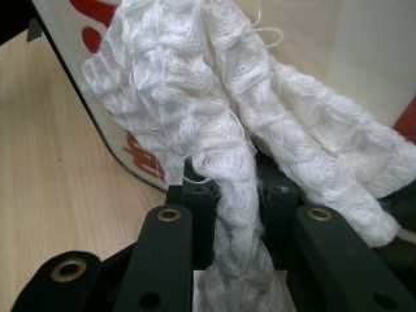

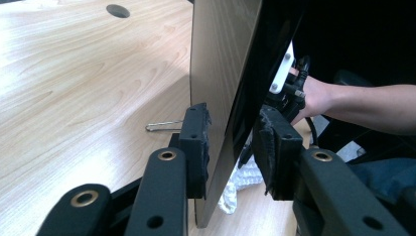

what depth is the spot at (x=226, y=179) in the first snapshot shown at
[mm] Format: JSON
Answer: {"result_mm": 81}
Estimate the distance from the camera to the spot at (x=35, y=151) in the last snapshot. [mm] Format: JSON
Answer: {"result_mm": 252}
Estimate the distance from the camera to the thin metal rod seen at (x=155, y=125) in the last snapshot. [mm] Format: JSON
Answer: {"result_mm": 341}
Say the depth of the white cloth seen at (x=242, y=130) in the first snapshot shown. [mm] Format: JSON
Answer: {"result_mm": 85}
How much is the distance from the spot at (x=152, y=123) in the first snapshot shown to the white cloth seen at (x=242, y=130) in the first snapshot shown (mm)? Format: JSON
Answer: {"result_mm": 30}
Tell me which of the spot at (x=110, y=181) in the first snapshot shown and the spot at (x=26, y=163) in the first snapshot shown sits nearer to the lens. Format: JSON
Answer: {"result": "spot at (x=110, y=181) in the first snapshot shown"}
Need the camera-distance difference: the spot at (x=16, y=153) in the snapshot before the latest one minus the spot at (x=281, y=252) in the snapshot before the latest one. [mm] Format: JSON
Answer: {"result_mm": 184}
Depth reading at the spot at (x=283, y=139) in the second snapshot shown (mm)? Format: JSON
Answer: {"result_mm": 76}
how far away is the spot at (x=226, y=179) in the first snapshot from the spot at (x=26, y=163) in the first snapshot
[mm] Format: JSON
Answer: {"result_mm": 245}
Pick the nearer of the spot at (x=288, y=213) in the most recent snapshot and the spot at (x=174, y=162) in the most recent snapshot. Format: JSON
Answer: {"result": "spot at (x=174, y=162) in the most recent snapshot"}
